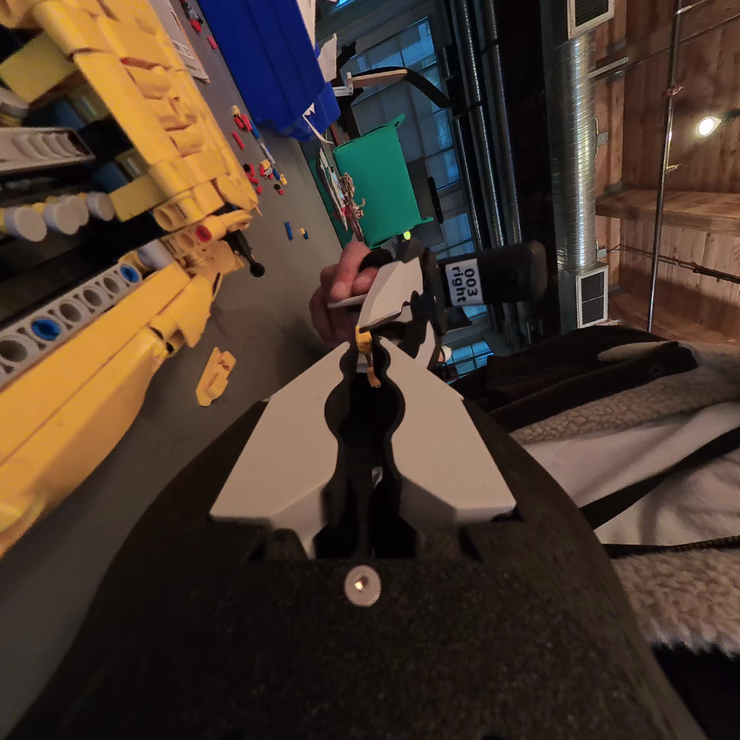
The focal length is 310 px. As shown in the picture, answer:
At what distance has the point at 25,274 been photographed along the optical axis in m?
0.095

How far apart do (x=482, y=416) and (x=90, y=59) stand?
5.30 inches

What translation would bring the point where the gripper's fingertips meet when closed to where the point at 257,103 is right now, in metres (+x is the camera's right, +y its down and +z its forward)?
(-0.139, -0.313, 0.229)

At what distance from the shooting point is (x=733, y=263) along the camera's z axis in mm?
2652

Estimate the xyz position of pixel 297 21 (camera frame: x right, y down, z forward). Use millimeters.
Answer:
(-79, -378, 337)

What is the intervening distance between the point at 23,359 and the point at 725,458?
37.3 centimetres

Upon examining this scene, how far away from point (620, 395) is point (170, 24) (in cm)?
49.8

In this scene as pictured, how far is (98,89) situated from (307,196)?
0.539 meters

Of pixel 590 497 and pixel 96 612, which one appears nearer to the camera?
pixel 96 612

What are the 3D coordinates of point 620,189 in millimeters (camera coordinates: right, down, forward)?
(2897, -2082, 3587)

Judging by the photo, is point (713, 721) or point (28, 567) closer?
point (28, 567)

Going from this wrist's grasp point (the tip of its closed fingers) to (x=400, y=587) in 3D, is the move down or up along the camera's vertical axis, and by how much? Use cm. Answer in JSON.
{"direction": "down", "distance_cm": 4.9}

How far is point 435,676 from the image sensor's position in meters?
0.041

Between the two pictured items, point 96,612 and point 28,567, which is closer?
point 96,612

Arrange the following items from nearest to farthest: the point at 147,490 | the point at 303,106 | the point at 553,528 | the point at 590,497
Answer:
the point at 553,528 → the point at 147,490 → the point at 590,497 → the point at 303,106

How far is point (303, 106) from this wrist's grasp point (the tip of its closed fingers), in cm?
38.8

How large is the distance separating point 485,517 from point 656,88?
458.3 cm

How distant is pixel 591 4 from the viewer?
2381 mm

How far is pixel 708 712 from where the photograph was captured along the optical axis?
12.8cm

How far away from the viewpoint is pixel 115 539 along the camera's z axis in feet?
0.350

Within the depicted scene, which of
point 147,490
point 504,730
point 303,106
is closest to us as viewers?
point 504,730

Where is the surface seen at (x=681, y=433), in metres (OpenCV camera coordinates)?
(0.252, 0.051, 0.251)

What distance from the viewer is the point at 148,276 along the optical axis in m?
0.102

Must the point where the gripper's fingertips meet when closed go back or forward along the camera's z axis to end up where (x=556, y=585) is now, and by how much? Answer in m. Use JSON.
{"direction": "back", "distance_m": 0.099}

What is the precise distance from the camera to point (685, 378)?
0.261 meters

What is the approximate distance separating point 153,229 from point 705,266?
4392mm

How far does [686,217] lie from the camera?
2534mm
